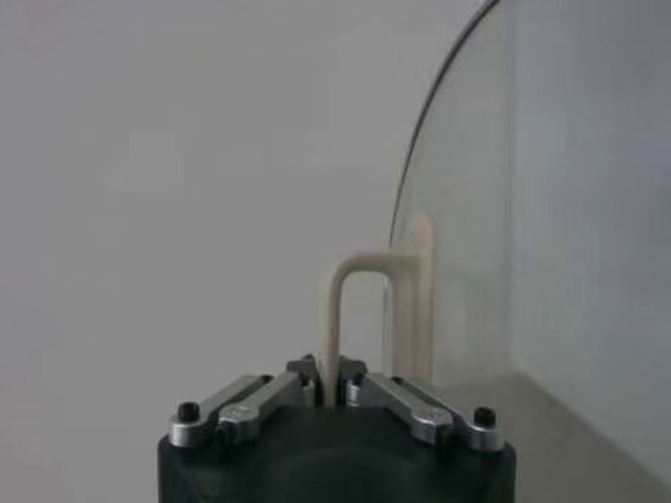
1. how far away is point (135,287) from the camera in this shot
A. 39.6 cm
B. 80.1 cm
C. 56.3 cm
C
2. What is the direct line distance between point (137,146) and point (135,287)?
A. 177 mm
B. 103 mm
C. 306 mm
A
